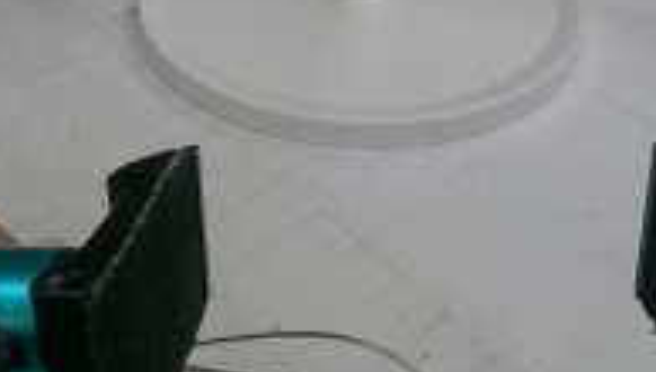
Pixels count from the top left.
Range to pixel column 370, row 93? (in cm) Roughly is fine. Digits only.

29

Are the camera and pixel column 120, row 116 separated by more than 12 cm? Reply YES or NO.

YES.

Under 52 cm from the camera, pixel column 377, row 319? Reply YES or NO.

YES.

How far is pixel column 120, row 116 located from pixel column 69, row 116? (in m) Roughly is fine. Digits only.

0.02

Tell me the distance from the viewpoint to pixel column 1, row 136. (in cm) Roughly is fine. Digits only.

28

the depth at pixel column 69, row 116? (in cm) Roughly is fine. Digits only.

29

